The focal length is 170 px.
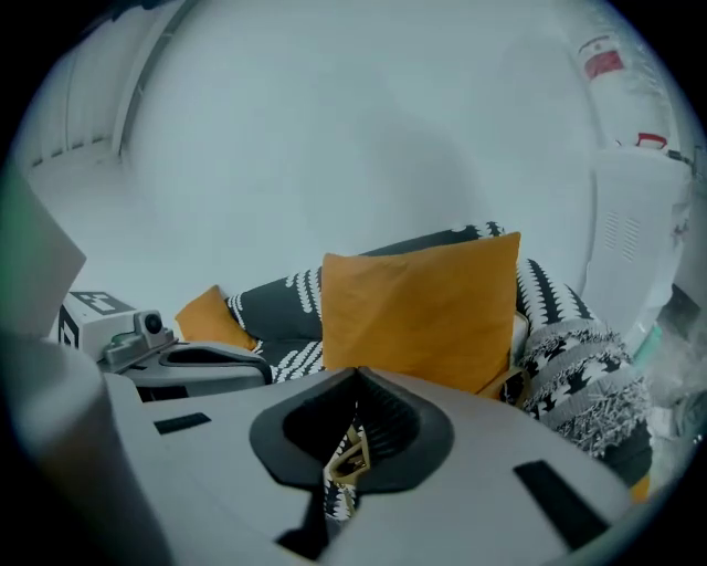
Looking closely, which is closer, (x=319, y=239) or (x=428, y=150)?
(x=428, y=150)

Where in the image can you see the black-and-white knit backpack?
(586, 387)

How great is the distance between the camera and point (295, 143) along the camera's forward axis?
44.9cm

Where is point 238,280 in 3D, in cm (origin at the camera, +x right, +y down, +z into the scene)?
(-72.3, -3.7, 90.4)

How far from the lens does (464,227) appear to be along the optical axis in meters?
0.474

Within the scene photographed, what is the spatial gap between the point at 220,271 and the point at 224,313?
0.929ft

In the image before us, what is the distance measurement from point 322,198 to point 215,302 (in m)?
1.018

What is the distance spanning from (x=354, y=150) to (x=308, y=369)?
77.1 cm

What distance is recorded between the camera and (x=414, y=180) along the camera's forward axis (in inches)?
17.62

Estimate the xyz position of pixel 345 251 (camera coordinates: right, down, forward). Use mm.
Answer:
(-42, -137, 650)

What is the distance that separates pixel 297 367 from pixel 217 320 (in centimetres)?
74.1

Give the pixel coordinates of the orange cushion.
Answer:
(424,315)

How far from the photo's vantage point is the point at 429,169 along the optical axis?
41.7 cm

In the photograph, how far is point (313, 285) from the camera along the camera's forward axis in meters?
0.697

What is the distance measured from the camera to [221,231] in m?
0.746

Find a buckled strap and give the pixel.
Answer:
[349,458]

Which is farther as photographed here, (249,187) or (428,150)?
(249,187)

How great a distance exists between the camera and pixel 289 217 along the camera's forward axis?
0.622 m

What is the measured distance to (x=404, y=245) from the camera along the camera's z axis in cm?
56.2
